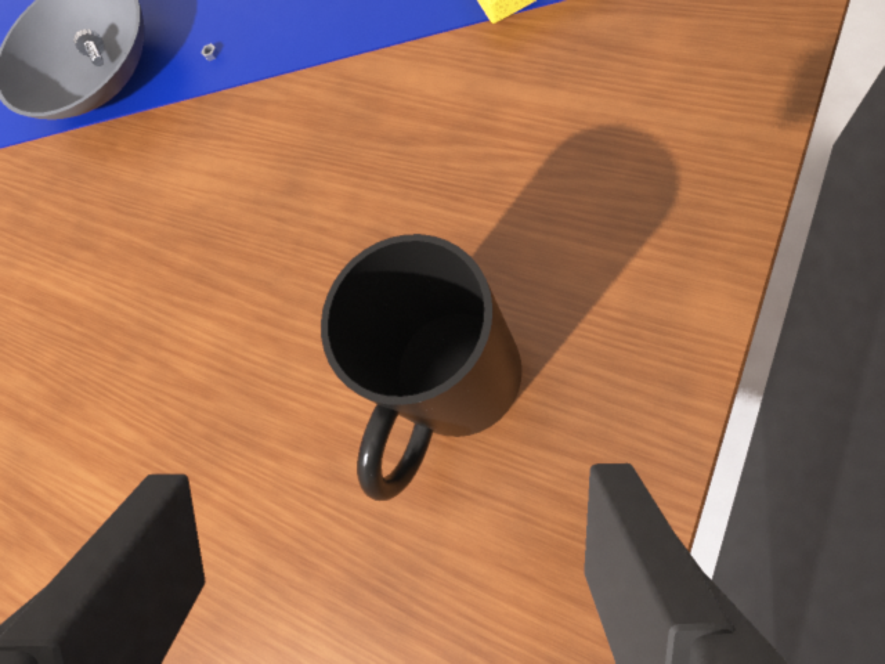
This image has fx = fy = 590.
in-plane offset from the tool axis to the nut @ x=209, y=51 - Left by 15.7 cm and up by 13.8 cm
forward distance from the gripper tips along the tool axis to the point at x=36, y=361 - 27.0 cm
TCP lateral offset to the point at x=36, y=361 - Left by 25.4 cm
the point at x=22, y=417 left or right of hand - Left
